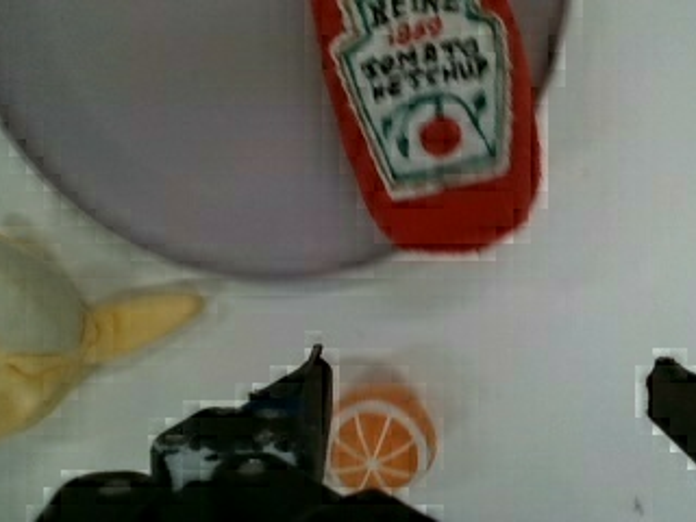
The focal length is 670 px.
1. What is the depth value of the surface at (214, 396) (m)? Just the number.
0.295
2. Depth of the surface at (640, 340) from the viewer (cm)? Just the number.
28.9
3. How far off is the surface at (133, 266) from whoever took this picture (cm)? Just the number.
30.2
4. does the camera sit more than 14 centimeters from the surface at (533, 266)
yes
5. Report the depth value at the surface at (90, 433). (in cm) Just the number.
29.5
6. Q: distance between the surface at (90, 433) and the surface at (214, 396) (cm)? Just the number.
5.6
